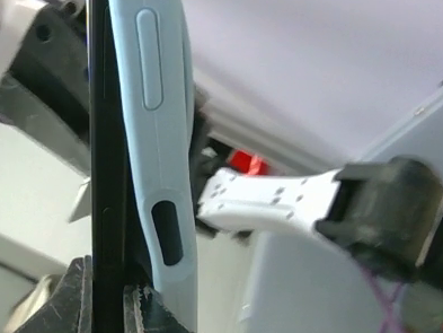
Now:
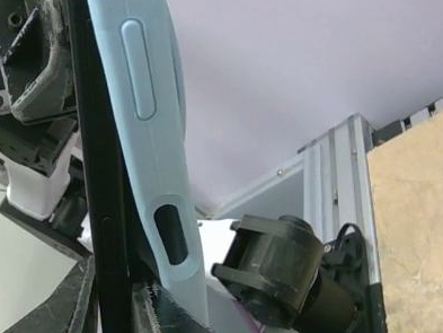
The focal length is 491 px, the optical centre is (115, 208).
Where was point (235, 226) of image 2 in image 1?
[337, 177]
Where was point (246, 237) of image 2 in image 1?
[352, 188]
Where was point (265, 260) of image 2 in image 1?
[365, 208]
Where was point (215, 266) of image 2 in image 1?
[317, 223]
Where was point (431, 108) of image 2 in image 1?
out of view
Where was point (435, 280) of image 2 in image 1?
out of view
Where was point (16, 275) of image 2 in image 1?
hidden
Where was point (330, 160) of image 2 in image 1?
out of view
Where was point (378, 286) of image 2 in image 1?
out of view
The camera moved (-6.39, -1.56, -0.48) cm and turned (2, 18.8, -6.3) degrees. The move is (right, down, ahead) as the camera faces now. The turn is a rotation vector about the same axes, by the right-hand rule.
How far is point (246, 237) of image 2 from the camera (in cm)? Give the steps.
In image 1: (352, 188)
Lens distortion: small
Without the rotation = (352, 188) rotated by (-2, -18.8, 6.3) degrees = (175, 222)
Shift in x = 175 - 246 = -71 px
Pixels from centre = 175 - 115 = 60 px
Depth = (focal length * move right - pixels from centre * move ahead) / shift = (491 * (-6.39) - 60 * (-0.48)) / (-71) = (-3137.49 - (-28.8)) / (-71) = -3108.69 / (-71) = 43.8 cm
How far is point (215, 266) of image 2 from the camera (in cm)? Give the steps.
In image 1: (317, 223)
Lens distortion: small
Without the rotation = (317, 223) rotated by (-2, -18.8, 6.3) degrees = (143, 251)
Shift in x = 143 - 215 = -72 px
Pixels from centre = 143 - 115 = 28 px
Depth = (focal length * move right - pixels from centre * move ahead) / shift = (491 * (-6.39) - 28 * (-0.48)) / (-72) = (-3137.49 - (-13.44)) / (-72) = -3124.05 / (-72) = 43.4 cm
